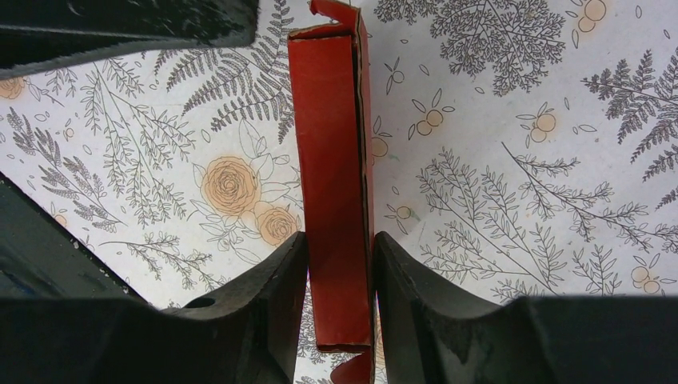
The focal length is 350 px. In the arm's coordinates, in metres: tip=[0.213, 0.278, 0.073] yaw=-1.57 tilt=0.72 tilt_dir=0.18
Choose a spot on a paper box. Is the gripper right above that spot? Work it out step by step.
Paper box: at (328, 47)
Where the gripper would land: (340, 238)
Gap right in the image: about -0.001 m
Gap up in the image: about 0.074 m
Image right, in the arm's axes = (cos(yaw), sin(yaw)) = (cos(-1.57), sin(-1.57)) = (0.001, -1.000)
Image up, in the arm's axes = (-sin(yaw), cos(yaw)) = (1.000, 0.001)
Move = gap right * image right + gap up * image up = -0.001 * (0.001, -1.000) + 0.074 * (1.000, 0.001) = (0.074, 0.001) m
New position = tip + move = (0.213, 0.278) + (0.074, 0.001) = (0.287, 0.279) m
Length of the move = sqrt(0.074^2 + 0.001^2) = 0.074 m
Lined up (within 0.02 m)? 0.074 >= 0.02, so no
